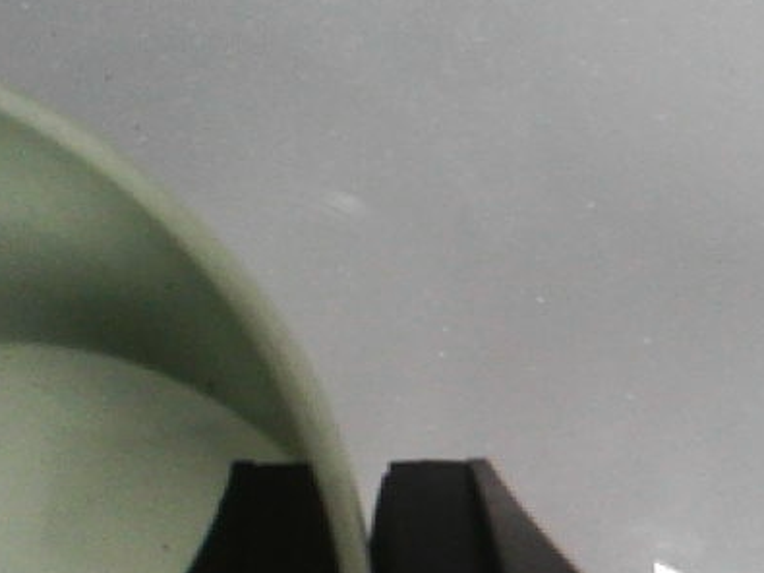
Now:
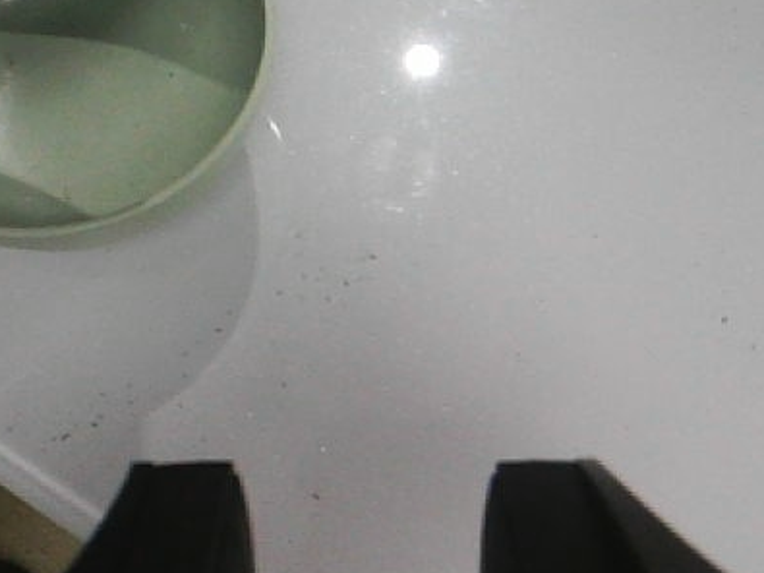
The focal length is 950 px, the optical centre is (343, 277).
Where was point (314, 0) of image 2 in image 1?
[415, 126]
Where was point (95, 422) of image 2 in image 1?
out of view
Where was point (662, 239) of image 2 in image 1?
out of view
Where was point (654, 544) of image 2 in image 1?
on the gripper
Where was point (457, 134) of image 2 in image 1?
[728, 367]
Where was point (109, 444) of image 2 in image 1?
out of view
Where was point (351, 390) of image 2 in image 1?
out of view
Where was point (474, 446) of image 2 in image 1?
out of view
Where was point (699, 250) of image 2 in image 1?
out of view
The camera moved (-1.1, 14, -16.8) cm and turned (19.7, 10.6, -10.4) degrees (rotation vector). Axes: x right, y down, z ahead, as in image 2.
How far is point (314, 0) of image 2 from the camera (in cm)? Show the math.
In image 1: (415, 126)
Lens distortion: small
Without the rotation = (415, 126) rotated by (-19.7, -10.6, 10.4) degrees = (234, 455)
Shift in y = 455 − 0 = 455 px
Pixels from centre = 455 − 277 = 178 px
Depth = (focal length × move down − pixels from centre × move ahead) / shift = (950 × 14 − 178 × (-16.8)) / 455 = (13300 − (-2990.4)) / 455 = 16290.4 / 455 = 35.8 cm
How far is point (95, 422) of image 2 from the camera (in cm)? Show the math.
In image 1: out of view, so can't triangulate
Depth ≈ 30.3 cm
